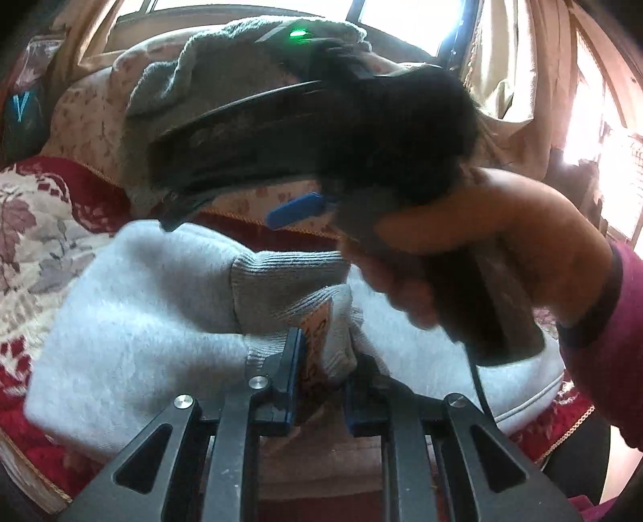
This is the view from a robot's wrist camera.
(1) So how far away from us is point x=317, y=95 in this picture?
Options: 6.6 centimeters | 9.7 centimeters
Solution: 6.6 centimeters
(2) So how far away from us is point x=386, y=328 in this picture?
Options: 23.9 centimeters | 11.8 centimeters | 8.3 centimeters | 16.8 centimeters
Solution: 23.9 centimeters
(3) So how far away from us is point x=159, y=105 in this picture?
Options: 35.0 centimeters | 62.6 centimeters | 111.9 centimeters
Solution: 35.0 centimeters
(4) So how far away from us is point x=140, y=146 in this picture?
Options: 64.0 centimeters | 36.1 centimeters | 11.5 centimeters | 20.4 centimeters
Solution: 36.1 centimeters
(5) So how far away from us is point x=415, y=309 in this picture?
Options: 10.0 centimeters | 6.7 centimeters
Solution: 10.0 centimeters
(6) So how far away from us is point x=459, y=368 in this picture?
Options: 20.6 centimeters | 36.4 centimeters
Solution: 20.6 centimeters
